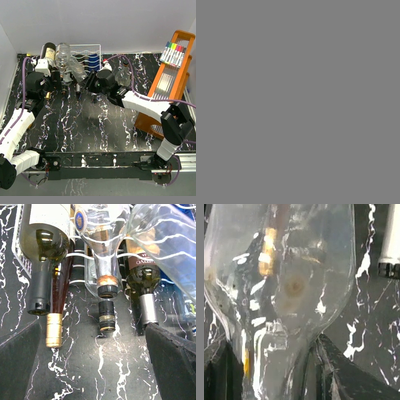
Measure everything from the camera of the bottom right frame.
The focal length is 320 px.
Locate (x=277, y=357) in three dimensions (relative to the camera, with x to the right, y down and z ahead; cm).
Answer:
(-0.9, 2.0, 11.5)

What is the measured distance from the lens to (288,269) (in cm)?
11.5

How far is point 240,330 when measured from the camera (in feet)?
0.381

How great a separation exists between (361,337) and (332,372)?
10.22 inches

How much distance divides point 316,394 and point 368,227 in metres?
0.279

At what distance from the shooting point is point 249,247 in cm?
11.4

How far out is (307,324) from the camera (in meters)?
0.119

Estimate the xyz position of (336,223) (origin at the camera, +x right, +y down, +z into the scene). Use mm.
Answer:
(13, -30, 126)

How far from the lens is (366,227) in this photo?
354 mm

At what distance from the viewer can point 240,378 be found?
115mm

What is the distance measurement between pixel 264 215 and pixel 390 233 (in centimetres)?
18.1

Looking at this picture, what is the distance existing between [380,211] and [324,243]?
9.66 inches

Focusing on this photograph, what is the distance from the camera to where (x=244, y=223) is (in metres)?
0.115

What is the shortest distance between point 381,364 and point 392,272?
0.104m

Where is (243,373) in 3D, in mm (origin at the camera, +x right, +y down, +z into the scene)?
(-21, 26, 115)

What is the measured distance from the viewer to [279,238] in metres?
0.115

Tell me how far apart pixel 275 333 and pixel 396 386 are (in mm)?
235

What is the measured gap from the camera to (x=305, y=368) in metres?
0.120
